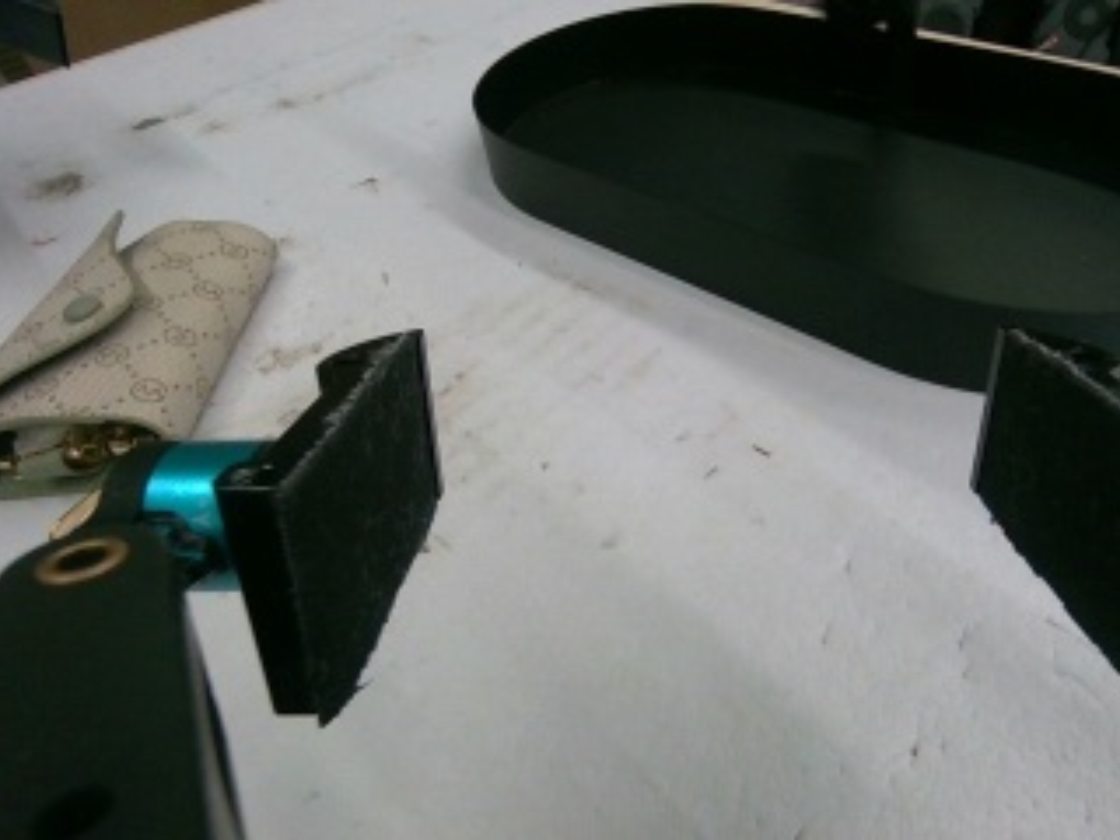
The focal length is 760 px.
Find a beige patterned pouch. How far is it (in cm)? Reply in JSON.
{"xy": [92, 383], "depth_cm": 20.6}
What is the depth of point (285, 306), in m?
0.267
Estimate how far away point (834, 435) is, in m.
0.199
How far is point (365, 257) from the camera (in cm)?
28.4
